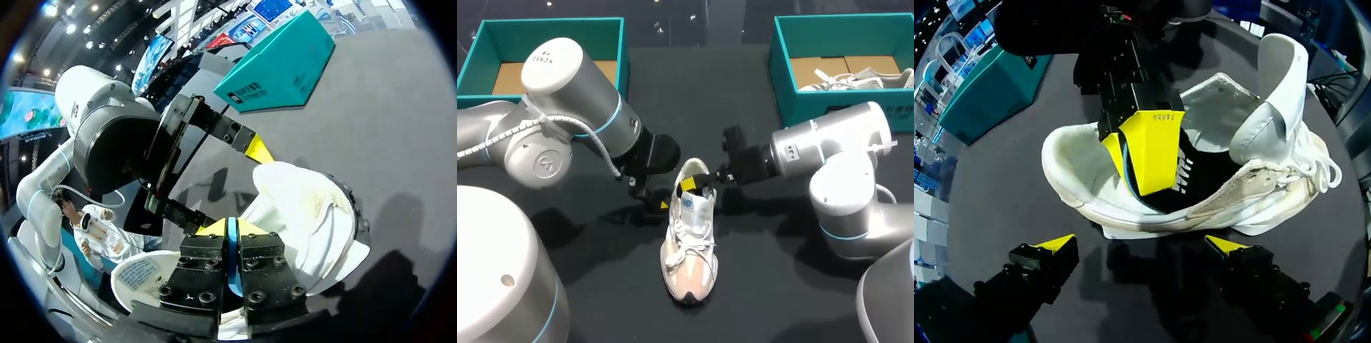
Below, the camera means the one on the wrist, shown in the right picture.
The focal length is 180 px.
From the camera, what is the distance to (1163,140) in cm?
7.7

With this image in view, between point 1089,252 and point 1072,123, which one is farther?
point 1072,123

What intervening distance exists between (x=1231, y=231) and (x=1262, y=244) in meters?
0.043

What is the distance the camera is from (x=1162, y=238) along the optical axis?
0.168 metres

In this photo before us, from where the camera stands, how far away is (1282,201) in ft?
0.364

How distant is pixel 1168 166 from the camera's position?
0.271ft

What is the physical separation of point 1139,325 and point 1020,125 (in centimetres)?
38.5

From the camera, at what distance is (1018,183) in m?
0.227

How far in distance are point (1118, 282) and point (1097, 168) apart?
12.4cm

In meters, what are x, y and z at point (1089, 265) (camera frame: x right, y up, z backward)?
(-0.060, -0.103, -0.167)

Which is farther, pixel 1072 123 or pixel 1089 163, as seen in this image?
pixel 1072 123

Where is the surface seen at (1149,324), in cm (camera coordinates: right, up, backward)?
(0.5, -16.2, -13.2)

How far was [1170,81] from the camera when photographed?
25.4cm

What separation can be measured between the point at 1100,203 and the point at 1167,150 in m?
0.050

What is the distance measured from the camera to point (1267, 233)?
0.148 meters

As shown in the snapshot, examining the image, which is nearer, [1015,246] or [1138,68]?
[1138,68]

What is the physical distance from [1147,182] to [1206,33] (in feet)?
1.515

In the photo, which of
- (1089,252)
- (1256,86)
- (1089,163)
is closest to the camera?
(1089,163)

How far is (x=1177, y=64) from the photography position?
0.893 ft

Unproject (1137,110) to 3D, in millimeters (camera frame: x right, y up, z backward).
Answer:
(-2, 24, -68)

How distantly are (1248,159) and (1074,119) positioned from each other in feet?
0.840

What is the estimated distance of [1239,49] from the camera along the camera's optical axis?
279mm

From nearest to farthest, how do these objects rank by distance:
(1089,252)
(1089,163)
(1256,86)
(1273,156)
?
(1273,156) → (1089,163) → (1089,252) → (1256,86)
